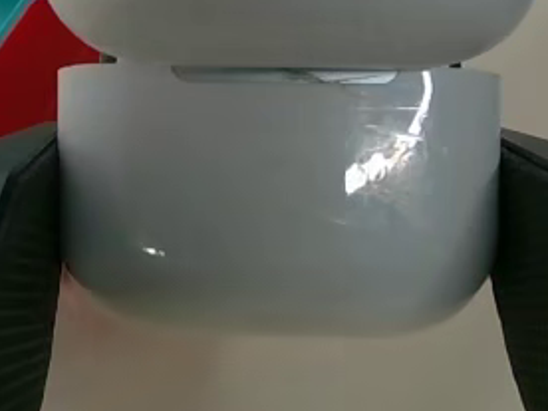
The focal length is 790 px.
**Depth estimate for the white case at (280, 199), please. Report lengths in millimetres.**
84 mm

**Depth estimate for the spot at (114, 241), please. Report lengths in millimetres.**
86 mm

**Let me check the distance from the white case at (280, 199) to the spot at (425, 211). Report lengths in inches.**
0.6 in

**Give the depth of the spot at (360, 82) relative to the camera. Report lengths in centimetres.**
8.4 cm

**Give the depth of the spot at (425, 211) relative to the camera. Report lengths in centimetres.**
8.5 cm

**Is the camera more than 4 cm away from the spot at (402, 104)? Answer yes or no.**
yes

